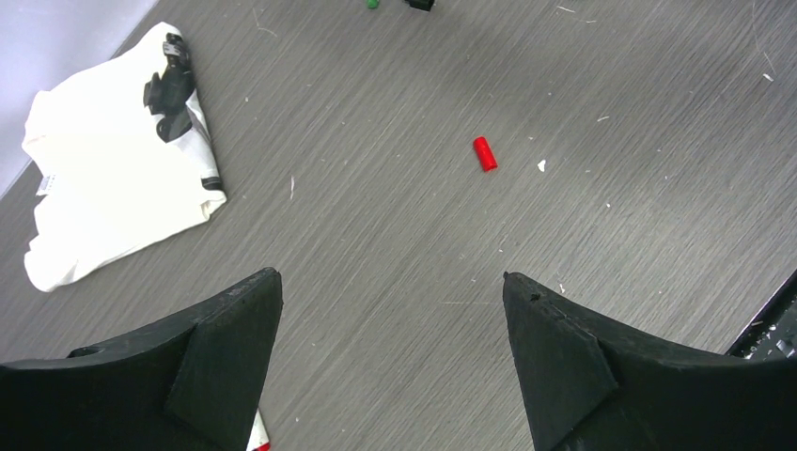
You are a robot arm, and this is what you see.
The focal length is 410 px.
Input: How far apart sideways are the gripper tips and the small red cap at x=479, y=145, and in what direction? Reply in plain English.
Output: My estimate is 0.075 metres right.
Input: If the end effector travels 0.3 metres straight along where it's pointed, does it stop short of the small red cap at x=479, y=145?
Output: Nope
